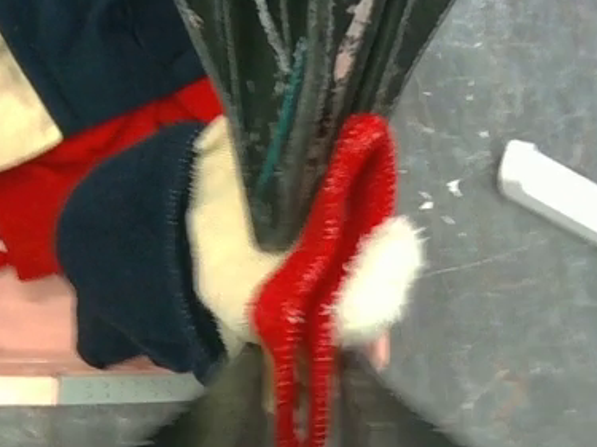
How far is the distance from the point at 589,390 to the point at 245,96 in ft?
1.332

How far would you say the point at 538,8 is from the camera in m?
0.503

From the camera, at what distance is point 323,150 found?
0.400ft

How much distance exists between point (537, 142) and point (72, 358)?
335mm

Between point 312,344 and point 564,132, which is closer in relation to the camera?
point 312,344

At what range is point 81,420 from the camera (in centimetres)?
34.2

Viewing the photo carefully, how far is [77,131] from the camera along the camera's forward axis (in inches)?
12.62

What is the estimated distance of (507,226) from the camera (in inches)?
17.92

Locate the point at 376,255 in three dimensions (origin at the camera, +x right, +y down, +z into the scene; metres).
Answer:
(0.013, 0.006, 0.117)

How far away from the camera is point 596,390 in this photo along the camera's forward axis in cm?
45.4

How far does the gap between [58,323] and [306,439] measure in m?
0.256

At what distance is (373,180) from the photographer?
12.1 cm

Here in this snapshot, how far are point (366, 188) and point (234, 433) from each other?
51 mm

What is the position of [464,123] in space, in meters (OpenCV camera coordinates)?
(0.110, -0.066, 0.460)

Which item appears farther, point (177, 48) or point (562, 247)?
point (562, 247)

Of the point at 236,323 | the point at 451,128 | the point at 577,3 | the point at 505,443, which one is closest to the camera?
the point at 236,323

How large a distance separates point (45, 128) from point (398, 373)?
0.780 feet

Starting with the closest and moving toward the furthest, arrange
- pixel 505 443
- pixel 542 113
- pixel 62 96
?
pixel 62 96
pixel 505 443
pixel 542 113

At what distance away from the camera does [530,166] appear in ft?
1.455

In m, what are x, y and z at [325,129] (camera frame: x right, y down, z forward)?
(0.005, -0.016, 0.120)

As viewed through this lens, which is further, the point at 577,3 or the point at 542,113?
the point at 577,3

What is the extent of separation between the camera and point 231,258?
14.6cm

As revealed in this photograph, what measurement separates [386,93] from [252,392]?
5.6 centimetres
